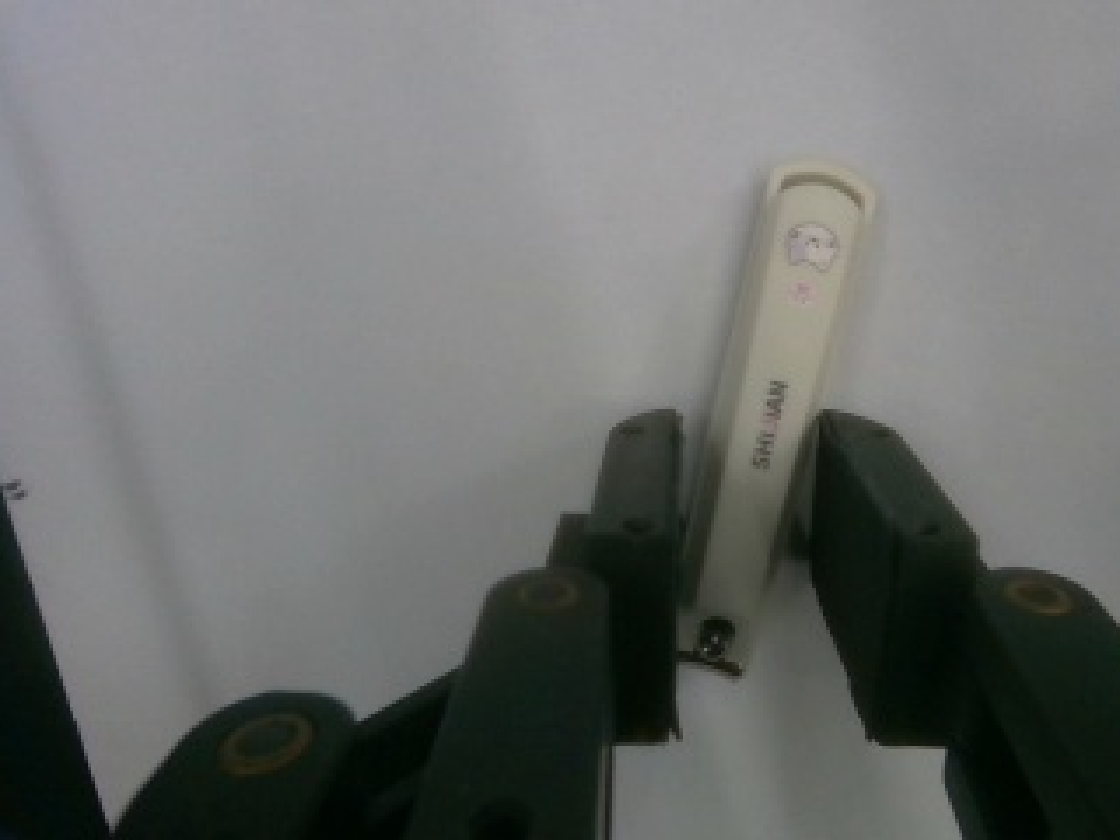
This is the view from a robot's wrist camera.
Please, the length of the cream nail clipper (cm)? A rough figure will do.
about 7 centimeters
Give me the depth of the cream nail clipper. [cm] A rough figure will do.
about 10 centimeters
